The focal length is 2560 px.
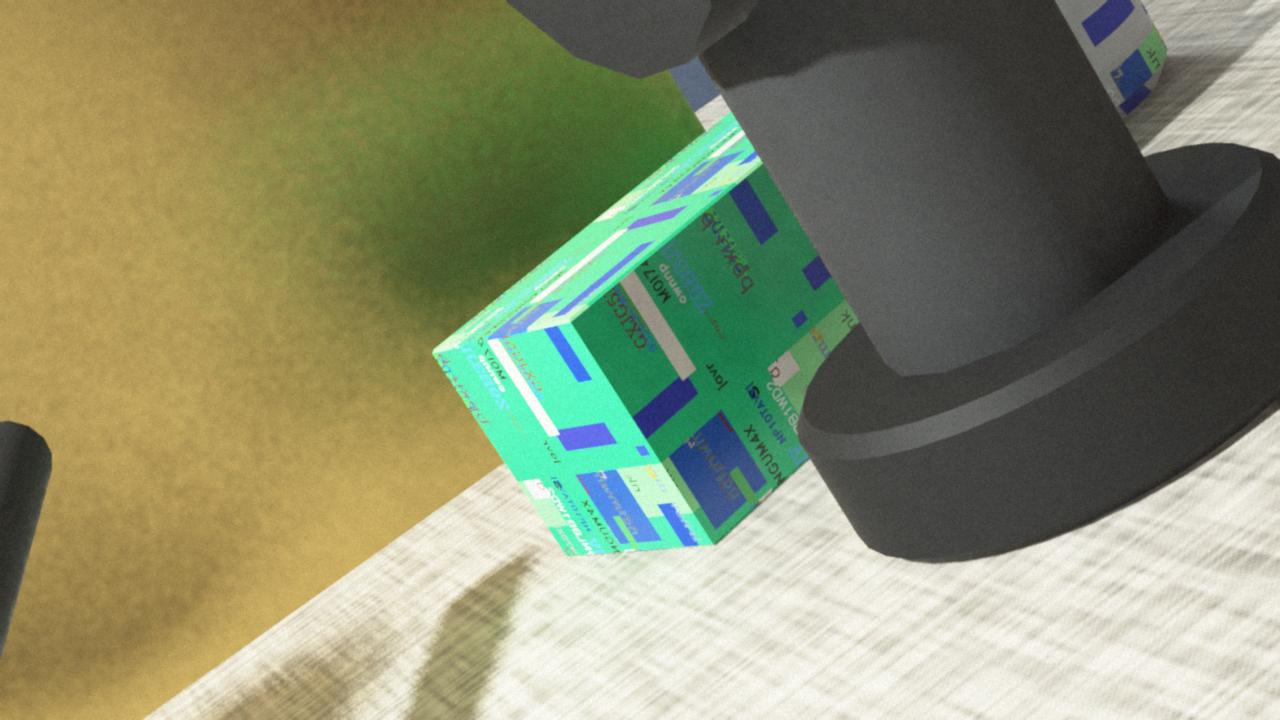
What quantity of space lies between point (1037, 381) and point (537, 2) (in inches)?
5.42

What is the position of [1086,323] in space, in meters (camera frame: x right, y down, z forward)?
(0.093, -0.008, 0.535)

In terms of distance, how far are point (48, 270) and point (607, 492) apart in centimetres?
22.2

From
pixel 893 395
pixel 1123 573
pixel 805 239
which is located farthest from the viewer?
pixel 805 239

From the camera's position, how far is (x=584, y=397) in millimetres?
656

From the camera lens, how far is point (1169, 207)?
0.57 metres

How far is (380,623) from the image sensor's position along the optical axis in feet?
2.50

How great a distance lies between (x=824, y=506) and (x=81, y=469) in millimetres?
279

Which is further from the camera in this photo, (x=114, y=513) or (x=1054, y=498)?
(x=114, y=513)

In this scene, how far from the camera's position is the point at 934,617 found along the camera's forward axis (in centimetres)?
53.8

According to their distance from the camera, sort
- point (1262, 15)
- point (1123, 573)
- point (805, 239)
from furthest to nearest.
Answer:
point (1262, 15)
point (805, 239)
point (1123, 573)

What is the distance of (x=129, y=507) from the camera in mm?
811

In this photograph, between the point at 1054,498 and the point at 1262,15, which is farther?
the point at 1262,15

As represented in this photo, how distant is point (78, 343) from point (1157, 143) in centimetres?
33.7

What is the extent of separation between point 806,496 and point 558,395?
7.0 centimetres

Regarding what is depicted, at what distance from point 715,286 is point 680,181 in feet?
0.19

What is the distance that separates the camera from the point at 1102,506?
0.53 metres

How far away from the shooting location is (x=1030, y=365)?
0.53 meters

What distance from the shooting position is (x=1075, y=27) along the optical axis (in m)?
0.78

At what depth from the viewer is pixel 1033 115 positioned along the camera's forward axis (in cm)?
54.0

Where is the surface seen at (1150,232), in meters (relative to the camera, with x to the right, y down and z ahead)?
(0.111, -0.028, 0.556)

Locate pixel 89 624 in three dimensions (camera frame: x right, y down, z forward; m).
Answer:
(-0.175, 0.084, 0.811)
